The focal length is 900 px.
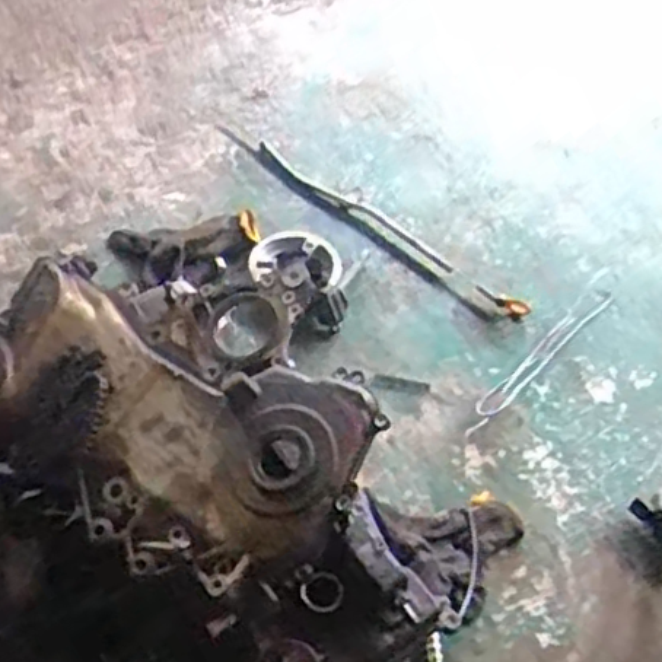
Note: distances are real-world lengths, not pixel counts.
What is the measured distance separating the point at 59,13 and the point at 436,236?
30.91 inches

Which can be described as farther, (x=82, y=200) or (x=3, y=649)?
(x=82, y=200)

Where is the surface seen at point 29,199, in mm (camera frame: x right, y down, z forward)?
(-430, -188, 1260)

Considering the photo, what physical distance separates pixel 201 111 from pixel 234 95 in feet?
0.213

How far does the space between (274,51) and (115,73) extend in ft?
0.887

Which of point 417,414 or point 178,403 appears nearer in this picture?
point 178,403

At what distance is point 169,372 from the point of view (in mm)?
853

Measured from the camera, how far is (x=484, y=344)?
3.647 ft

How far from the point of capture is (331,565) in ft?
2.512

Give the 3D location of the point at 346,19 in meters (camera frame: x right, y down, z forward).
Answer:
(0.026, -0.531, 1.522)

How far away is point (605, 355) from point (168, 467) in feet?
1.924

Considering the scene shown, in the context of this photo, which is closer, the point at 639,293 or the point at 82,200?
the point at 639,293

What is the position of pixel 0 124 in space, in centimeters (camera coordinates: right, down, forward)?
(-49.9, -31.2, 133.1)

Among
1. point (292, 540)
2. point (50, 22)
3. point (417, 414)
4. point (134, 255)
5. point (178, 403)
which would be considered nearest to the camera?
point (292, 540)

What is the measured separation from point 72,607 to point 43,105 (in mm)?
823

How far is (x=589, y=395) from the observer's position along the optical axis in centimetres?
106.3

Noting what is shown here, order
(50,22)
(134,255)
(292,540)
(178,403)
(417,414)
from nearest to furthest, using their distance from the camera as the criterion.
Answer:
(292,540)
(178,403)
(417,414)
(134,255)
(50,22)

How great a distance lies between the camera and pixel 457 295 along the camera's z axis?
1.148m

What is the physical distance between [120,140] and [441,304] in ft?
1.846

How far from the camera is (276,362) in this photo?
82.4 cm

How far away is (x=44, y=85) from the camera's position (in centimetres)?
139.5

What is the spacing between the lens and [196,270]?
1.176m

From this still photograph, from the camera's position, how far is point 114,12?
59.37 inches
